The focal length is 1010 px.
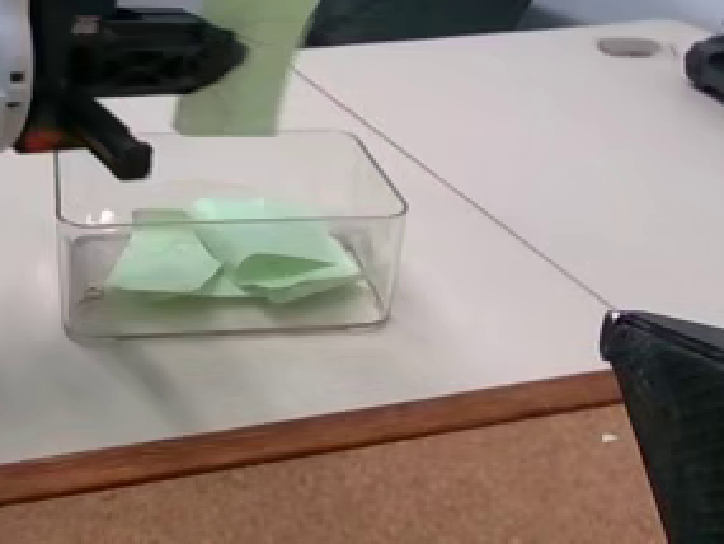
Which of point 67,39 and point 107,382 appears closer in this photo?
point 67,39

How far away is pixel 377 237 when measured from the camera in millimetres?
445

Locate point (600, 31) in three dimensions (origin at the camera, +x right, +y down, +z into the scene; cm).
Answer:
(19.5, -20.1, 88.9)

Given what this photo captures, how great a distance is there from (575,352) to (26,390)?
0.226 meters

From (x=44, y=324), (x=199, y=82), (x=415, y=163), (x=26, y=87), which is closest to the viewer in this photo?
(x=26, y=87)

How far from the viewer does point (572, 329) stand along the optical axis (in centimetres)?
45.8

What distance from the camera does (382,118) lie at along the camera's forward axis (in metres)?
0.671

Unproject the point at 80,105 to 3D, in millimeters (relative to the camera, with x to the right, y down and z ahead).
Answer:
(-94, -55, 325)

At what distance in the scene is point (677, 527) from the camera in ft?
0.315

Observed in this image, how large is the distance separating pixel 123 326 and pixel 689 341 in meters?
0.345

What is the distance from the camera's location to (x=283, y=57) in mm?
392

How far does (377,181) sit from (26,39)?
0.712ft

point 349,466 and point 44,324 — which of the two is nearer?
point 349,466

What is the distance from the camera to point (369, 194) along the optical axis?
492 mm

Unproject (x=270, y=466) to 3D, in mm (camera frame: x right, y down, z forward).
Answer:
(-31, 65, 338)

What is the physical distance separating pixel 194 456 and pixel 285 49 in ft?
0.523

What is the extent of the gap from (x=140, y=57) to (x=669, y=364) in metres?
0.274

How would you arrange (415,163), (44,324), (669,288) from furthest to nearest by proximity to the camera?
1. (415,163)
2. (669,288)
3. (44,324)

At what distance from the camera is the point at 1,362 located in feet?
1.250

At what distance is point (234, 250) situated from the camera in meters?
0.437

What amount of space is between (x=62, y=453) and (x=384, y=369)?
13.7 cm

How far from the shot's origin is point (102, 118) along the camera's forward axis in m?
0.332

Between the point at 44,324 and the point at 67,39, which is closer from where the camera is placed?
the point at 67,39
